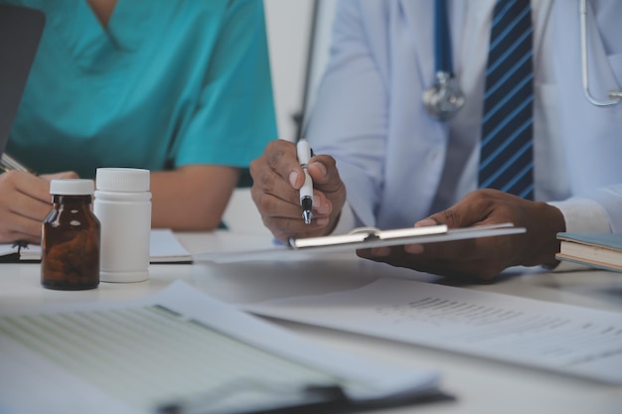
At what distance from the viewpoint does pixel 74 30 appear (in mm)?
1255

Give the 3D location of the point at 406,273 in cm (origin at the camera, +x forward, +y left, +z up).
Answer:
(74, -10, -7)

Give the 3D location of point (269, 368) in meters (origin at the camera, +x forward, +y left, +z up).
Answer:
(0.36, 0.02, -0.08)

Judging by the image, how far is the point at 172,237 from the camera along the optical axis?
0.97m

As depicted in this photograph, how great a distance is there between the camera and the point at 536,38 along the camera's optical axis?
1111 millimetres

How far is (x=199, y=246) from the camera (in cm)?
94

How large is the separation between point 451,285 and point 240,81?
0.77 metres

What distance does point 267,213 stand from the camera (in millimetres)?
860

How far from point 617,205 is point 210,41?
78cm

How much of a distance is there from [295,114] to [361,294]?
201 cm

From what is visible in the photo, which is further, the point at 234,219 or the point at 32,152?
the point at 234,219

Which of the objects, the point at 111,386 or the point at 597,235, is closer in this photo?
the point at 111,386

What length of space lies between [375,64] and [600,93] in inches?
15.7

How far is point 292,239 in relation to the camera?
51cm

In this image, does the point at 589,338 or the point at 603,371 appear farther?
the point at 589,338

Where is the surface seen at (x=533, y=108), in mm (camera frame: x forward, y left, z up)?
(1097, -344, 153)

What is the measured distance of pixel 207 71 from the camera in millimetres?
1335

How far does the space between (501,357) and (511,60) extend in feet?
2.56

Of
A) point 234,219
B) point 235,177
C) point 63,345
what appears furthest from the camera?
point 234,219

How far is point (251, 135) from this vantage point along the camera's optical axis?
4.30ft

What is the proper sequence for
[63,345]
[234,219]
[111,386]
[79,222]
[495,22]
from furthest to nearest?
[234,219] > [495,22] > [79,222] > [63,345] > [111,386]

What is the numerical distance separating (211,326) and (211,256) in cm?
12

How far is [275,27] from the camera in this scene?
8.69 ft
